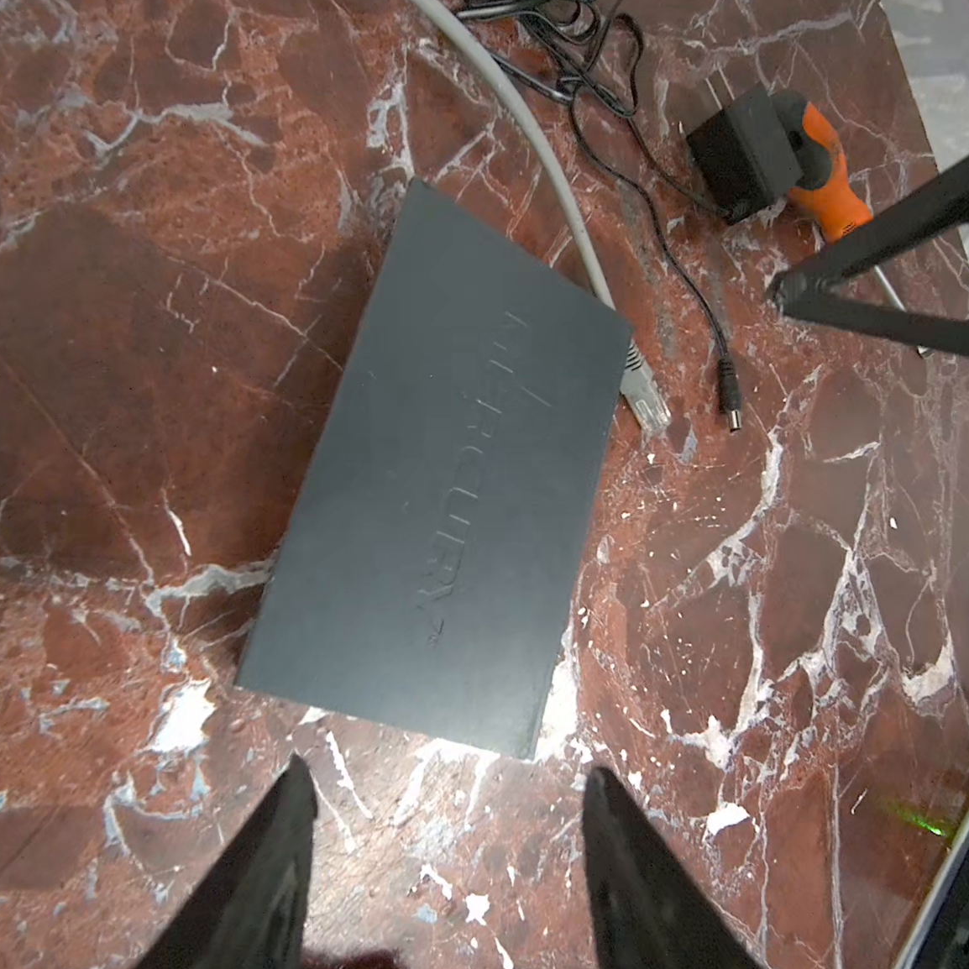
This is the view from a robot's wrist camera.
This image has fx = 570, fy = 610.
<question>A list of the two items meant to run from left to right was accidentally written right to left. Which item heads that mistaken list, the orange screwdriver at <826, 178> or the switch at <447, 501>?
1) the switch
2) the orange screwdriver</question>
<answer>2)</answer>
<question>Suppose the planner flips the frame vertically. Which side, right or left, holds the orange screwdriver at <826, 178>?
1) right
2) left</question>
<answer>1)</answer>
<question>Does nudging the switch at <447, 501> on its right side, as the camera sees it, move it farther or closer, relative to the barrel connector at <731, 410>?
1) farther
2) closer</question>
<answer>1)</answer>
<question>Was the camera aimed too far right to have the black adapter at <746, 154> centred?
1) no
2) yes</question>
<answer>1)</answer>
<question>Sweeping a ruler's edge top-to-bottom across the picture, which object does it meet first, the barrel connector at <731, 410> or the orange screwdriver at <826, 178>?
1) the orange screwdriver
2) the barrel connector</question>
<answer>1)</answer>
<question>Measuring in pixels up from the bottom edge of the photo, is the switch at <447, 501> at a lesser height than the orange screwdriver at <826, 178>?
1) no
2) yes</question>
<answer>2)</answer>
